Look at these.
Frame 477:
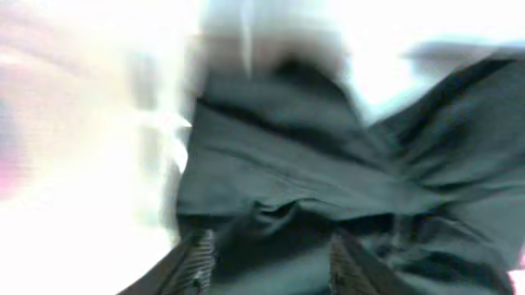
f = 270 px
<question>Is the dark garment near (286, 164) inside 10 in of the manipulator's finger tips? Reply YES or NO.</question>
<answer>YES</answer>
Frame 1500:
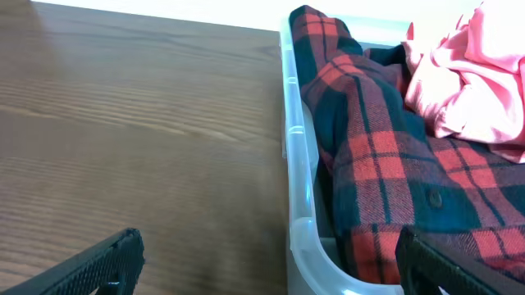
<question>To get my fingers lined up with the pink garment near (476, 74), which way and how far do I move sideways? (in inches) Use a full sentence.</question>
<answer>The lateral move that lines the hand up with the pink garment near (476, 74) is 5.6 in right.</answer>
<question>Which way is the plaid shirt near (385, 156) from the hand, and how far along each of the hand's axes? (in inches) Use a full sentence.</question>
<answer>From the current fingertip position, the plaid shirt near (385, 156) is reached by moving 2.7 in right, 0.1 in up and 2.4 in forward.</answer>
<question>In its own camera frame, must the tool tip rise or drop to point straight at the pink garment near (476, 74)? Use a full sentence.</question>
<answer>From the wrist cam's viewpoint, getting the tool on the pink garment near (476, 74) means going up.</answer>
